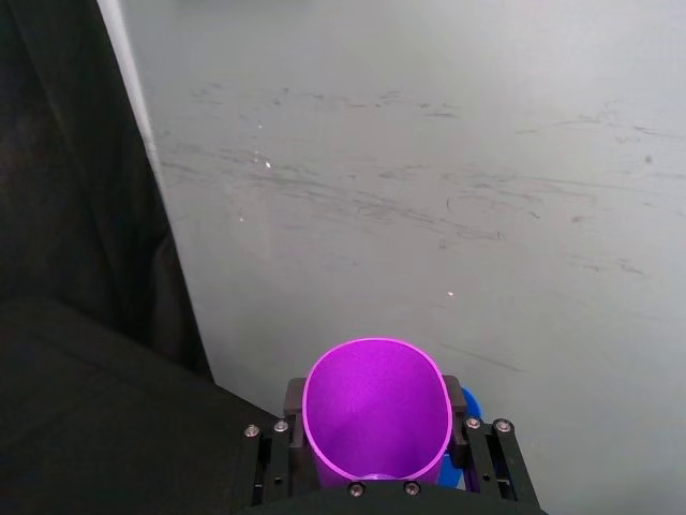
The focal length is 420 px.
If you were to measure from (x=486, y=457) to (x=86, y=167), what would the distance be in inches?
31.03

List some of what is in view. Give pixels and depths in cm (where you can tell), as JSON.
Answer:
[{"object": "blue cup", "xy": [473, 408]}, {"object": "purple cup", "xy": [376, 414], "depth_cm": 17.0}]

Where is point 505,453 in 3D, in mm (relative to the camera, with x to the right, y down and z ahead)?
(51, 61, 131)

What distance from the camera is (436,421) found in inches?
6.00

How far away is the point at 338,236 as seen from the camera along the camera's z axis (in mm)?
653

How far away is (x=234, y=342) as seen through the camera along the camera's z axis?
38.28 inches

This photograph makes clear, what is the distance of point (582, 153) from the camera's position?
0.420 meters

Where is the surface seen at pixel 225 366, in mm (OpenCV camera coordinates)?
(-291, 269, 1051)

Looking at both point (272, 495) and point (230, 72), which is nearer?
point (272, 495)

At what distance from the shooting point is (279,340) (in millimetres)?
865

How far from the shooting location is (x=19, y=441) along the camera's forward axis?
433 millimetres

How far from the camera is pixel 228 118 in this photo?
27.00 inches

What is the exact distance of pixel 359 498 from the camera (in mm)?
101

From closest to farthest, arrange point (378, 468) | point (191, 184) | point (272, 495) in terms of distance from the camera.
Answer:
point (272, 495) < point (378, 468) < point (191, 184)

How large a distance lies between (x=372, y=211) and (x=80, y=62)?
532 mm

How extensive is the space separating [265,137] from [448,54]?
31.1cm

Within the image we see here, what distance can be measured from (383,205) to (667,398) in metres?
0.402

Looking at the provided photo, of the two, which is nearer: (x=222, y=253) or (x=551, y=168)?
(x=551, y=168)
